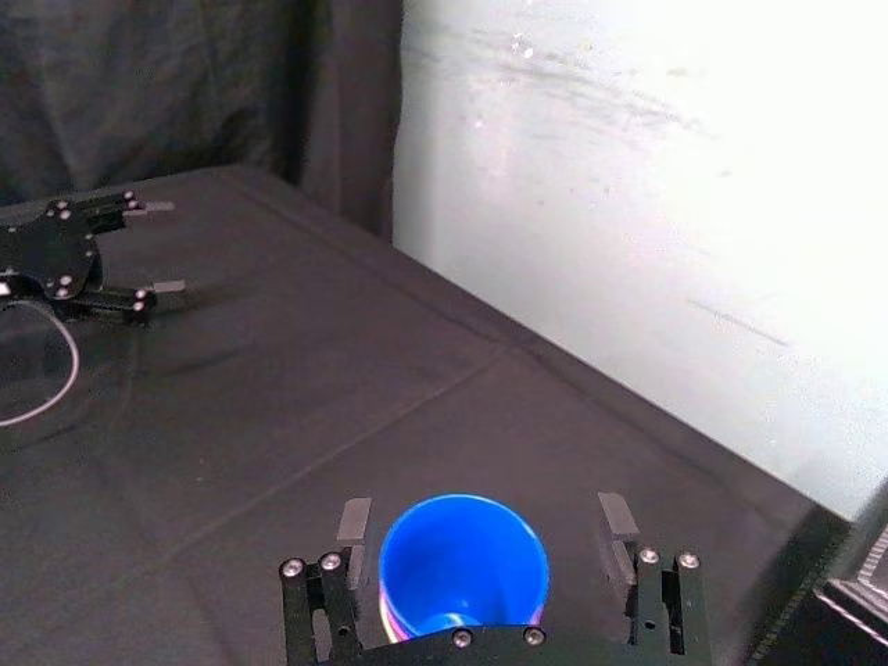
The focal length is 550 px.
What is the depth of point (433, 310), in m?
0.531
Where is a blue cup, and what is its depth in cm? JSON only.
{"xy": [464, 562], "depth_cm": 25.3}
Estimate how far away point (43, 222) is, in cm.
35.4
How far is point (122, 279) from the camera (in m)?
0.547
